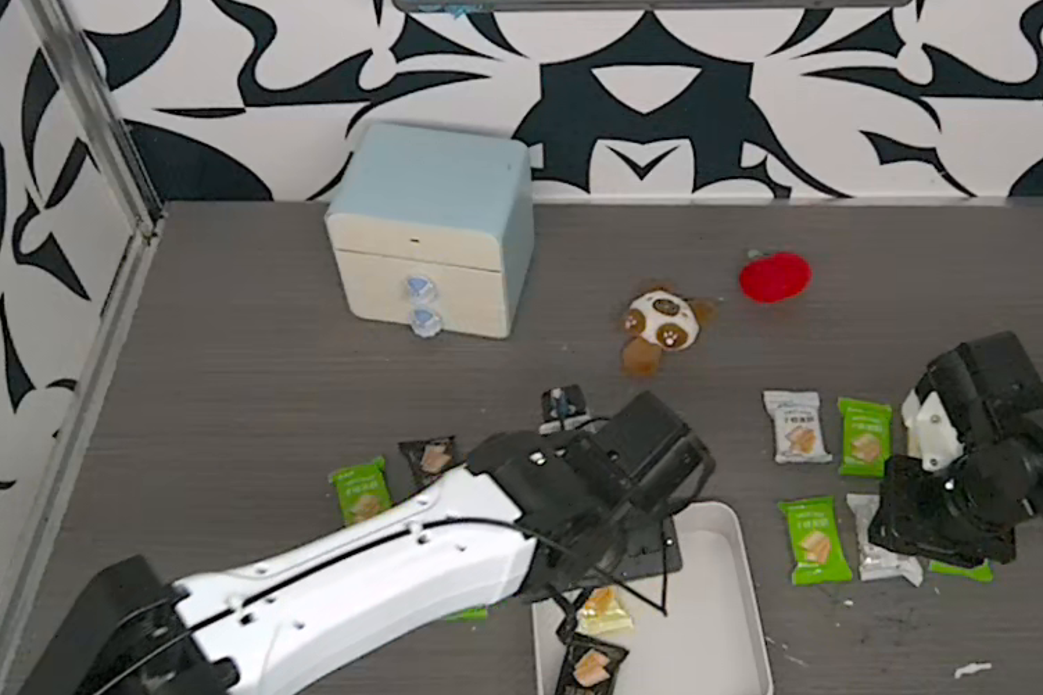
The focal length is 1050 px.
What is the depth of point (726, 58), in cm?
113.4
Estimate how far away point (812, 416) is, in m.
1.03
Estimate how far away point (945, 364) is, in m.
0.72
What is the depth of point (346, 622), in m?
0.48
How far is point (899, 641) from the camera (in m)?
0.90
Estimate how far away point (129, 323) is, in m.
1.14
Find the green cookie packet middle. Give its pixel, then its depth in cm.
(812, 523), 95.5 cm
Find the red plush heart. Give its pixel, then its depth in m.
(780, 278), 1.140 m
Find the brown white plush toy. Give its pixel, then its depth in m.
(660, 319), 1.082 m
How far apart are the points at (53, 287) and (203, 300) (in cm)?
14.7
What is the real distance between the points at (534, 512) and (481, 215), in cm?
48.0
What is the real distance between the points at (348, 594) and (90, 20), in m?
0.82
